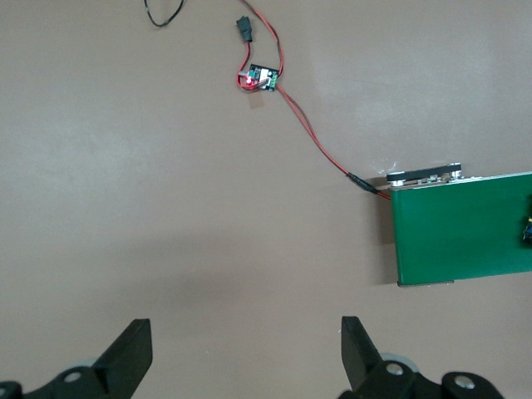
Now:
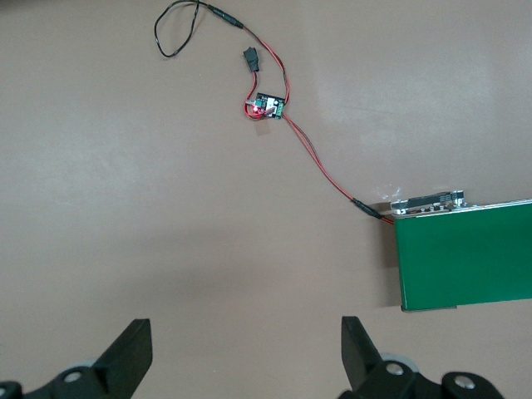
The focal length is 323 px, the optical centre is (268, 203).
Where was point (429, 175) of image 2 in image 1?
[426, 149]
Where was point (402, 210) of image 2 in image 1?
[399, 182]
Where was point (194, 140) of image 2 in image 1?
[185, 113]
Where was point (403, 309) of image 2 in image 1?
[399, 284]
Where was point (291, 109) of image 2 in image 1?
[285, 81]
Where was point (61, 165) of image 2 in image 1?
[47, 139]
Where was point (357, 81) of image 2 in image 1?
[353, 52]
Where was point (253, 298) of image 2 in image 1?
[246, 276]
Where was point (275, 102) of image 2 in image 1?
[269, 73]
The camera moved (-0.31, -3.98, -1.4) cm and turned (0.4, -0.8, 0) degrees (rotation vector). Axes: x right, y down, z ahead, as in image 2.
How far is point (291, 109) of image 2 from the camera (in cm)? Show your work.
In image 1: (285, 81)
Lens distortion: small
With the camera's turn undone = (285, 81) rotated by (-0.4, 0.8, 0) degrees = (289, 83)
Disparity in y = 83 − 109 = -26 px
Pixels from centre = 83 − 203 = -120 px
Depth = (focal length × move down − pixels from centre × move ahead) / disparity = (323 × (-3.98) − (-120) × (-1.4)) / (-26) = (-1285.54 − 168) / (-26) = -1453.54 / (-26) = 55.9 cm
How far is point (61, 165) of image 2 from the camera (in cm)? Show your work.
In image 1: (47, 139)
Lens distortion: small
With the camera's turn undone = (47, 139) rotated by (-0.4, 0.8, 0) degrees = (54, 142)
Disparity in y = 142 − 165 = -23 px
Pixels from centre = 142 − 203 = -61 px
Depth = (focal length × move down − pixels from centre × move ahead) / disparity = (323 × (-3.98) − (-61) × (-1.4)) / (-23) = (-1285.54 − 85.4) / (-23) = -1370.94 / (-23) = 59.6 cm
